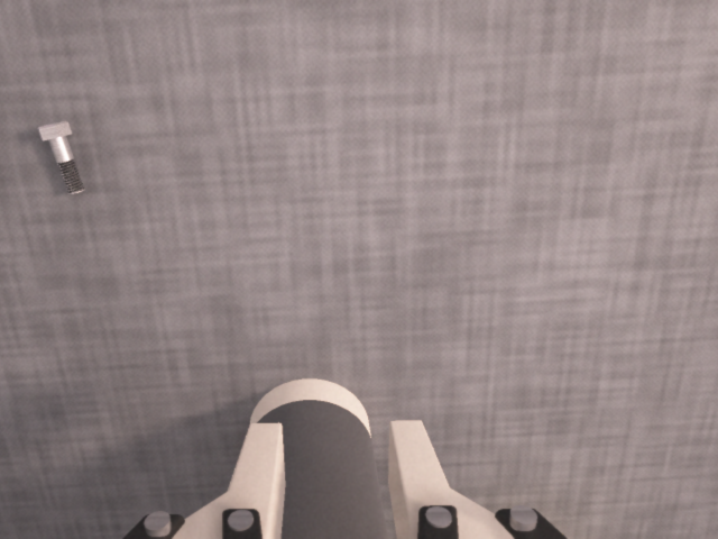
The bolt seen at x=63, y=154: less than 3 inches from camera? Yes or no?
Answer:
no
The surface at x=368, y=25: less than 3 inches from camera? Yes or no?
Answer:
no
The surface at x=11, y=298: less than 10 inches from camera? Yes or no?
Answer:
yes
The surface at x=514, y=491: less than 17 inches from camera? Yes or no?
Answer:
yes
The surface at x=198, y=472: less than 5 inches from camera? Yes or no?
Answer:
no
